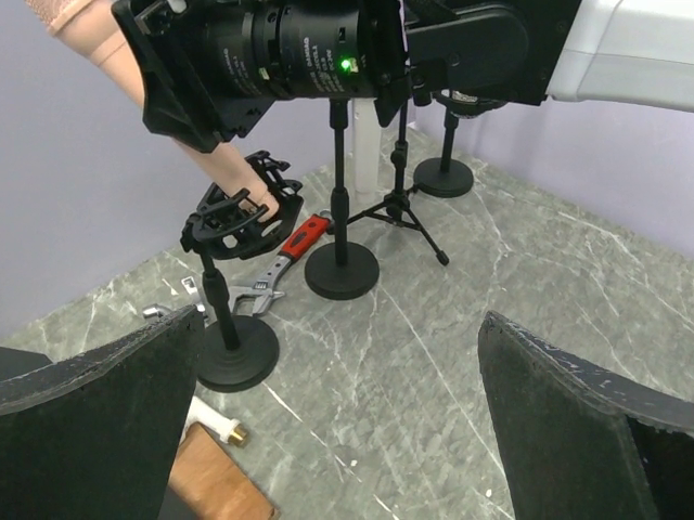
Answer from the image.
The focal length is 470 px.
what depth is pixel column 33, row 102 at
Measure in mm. Close to 524 millimeters.
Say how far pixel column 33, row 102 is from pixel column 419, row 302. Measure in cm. That's roughly 52.4 centimeters.
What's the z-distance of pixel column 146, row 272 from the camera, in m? That's 0.710 meters.
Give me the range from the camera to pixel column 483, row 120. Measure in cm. Looks like 91.1 centimeters.
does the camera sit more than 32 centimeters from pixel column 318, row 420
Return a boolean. True
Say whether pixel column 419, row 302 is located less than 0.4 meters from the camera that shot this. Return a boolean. False
